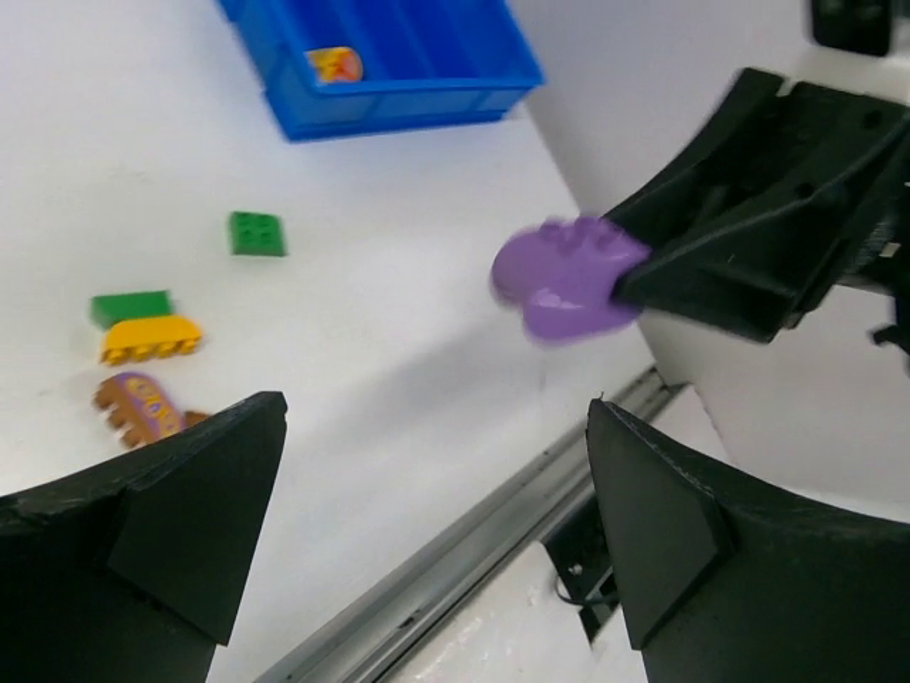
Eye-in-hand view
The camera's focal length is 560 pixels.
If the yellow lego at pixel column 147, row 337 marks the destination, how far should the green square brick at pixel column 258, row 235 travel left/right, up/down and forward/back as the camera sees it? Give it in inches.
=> 1.8 left, 3.5 down, 3.4 back
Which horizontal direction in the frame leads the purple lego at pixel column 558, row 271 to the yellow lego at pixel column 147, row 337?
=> left
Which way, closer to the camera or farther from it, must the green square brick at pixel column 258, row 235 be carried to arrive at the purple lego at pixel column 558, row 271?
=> closer
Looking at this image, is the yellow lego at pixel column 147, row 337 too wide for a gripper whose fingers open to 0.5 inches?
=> yes
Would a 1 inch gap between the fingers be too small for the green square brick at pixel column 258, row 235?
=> yes
